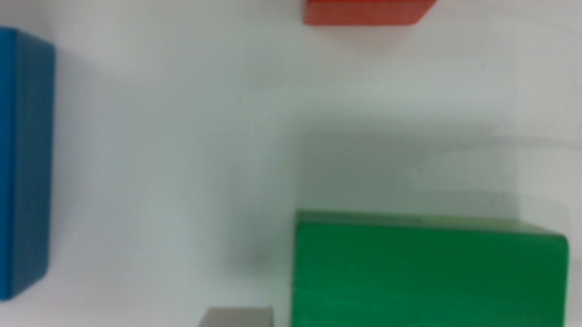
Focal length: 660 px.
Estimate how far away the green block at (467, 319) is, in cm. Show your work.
Real size ~ 5.6 cm
Edges: (294, 312), (563, 323)
Size in the image = sqrt((563 - 294)**2 + (323 - 312)**2) = 269 px
Distance = focal length * real size / size in the image = 660 * 5.6 / 269 = 13.7 cm
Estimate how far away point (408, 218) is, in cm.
15.8
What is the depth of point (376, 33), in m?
0.167
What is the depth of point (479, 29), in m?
0.168
